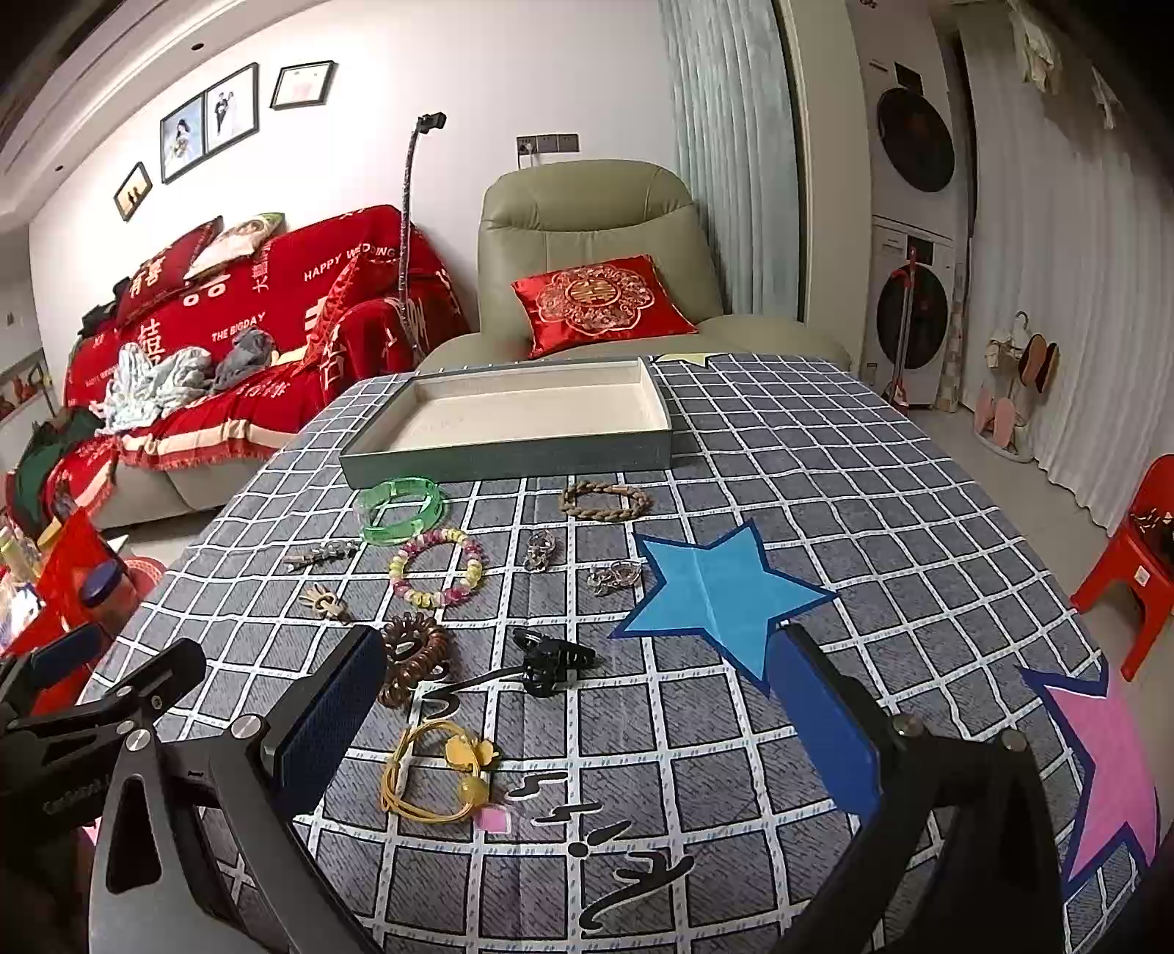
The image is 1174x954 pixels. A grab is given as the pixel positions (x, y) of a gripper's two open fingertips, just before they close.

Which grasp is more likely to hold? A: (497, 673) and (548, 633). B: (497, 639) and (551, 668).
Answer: A

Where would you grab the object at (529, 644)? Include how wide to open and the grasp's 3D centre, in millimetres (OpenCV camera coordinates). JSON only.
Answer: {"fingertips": [[525, 706], [561, 633]], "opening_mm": 48, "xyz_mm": [-15, 83, 215]}

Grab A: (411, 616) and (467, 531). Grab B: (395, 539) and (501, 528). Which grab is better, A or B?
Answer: A

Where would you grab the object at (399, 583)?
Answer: [[376, 589], [493, 547]]

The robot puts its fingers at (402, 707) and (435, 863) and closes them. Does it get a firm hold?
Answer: Yes

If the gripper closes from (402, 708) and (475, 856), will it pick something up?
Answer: Yes

